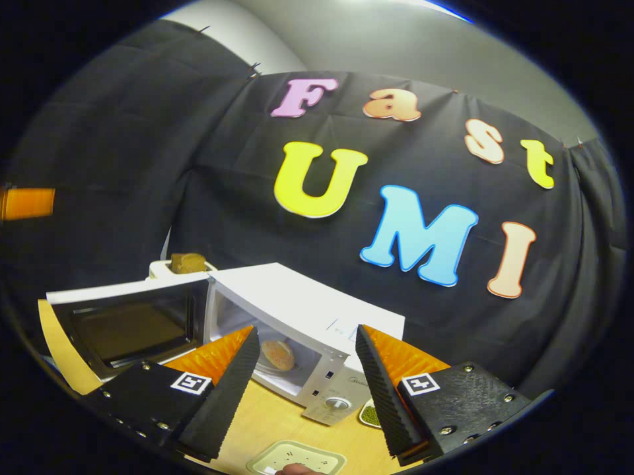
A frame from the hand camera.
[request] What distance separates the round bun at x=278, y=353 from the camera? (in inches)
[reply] It's roughly 16.3 inches from the lens.
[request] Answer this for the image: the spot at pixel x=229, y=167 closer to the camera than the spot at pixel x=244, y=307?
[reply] no
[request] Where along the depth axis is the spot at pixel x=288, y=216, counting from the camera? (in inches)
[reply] The spot at pixel x=288, y=216 sits about 29.3 inches away.
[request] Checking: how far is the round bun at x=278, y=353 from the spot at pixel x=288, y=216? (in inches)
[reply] The distance is about 20.1 inches.
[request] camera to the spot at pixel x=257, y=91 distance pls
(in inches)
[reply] Its depth is about 33.3 inches.
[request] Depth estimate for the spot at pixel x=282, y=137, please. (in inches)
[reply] The camera is 30.5 inches from the spot at pixel x=282, y=137.
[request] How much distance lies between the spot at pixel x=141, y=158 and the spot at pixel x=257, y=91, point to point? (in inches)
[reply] approx 28.6 inches
